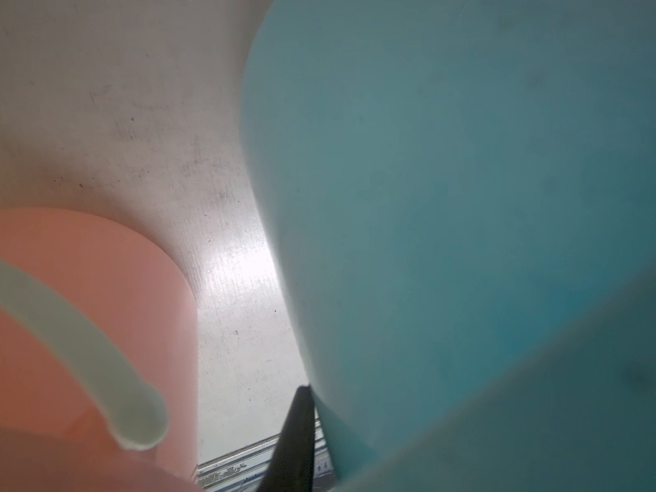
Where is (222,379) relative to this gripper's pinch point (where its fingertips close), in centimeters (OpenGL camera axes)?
(-11.5, -8.6, -20.4)

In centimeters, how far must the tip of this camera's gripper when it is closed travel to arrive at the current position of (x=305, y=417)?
1.9

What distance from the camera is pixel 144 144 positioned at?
0.189m

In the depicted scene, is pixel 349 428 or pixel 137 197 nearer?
pixel 349 428

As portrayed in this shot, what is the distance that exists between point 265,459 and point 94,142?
1.310 ft

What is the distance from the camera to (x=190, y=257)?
0.763 ft

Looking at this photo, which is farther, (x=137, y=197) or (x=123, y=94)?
(x=137, y=197)

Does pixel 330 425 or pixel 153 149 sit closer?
pixel 330 425

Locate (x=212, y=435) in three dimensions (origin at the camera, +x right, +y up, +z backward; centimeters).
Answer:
(-13.9, -21.4, -33.2)

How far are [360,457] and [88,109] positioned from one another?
0.751 ft

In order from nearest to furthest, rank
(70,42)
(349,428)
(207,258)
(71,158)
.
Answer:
1. (349,428)
2. (70,42)
3. (71,158)
4. (207,258)

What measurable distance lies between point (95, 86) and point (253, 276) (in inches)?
6.54

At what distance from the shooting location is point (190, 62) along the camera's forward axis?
0.178 metres

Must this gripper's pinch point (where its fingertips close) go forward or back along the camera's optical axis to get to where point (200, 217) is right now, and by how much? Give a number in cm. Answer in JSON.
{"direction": "forward", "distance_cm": 12.6}

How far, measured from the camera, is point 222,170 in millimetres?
212

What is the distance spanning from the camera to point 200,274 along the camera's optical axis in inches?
9.55

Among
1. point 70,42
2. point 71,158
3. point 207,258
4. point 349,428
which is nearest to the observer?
point 349,428

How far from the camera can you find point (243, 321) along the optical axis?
27.8 centimetres

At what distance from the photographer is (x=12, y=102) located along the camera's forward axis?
0.525ft

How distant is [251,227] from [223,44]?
4.88 inches

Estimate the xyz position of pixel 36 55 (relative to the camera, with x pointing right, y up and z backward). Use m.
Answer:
(-0.165, 0.101, -0.155)

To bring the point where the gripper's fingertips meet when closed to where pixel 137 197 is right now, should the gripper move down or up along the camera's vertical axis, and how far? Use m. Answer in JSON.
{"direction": "up", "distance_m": 0.083}

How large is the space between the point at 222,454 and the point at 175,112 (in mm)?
375

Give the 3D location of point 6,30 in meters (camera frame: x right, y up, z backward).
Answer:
(-0.173, 0.109, -0.148)

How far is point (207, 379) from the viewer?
0.294m

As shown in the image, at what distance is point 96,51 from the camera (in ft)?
0.533
